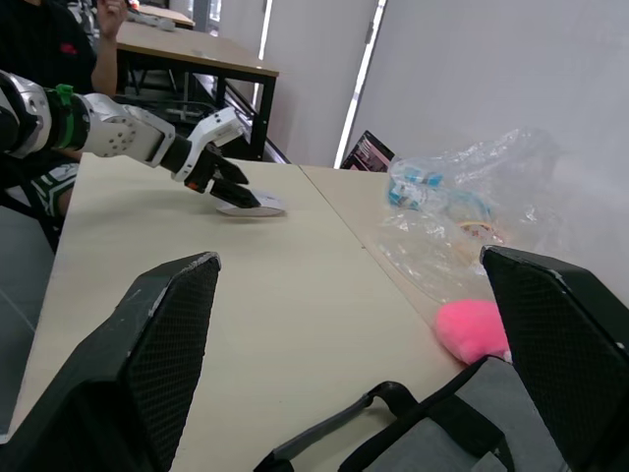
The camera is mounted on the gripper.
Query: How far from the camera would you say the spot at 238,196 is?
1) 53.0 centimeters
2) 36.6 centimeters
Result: 1
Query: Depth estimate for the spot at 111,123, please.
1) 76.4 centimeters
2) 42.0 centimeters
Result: 2
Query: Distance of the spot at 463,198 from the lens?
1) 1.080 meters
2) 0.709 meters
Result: 2
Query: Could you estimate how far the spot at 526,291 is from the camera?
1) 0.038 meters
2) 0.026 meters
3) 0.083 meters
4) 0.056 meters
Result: 3
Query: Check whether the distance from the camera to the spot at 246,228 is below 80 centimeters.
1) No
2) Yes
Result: 2
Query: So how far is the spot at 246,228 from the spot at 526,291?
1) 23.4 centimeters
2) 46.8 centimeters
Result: 2
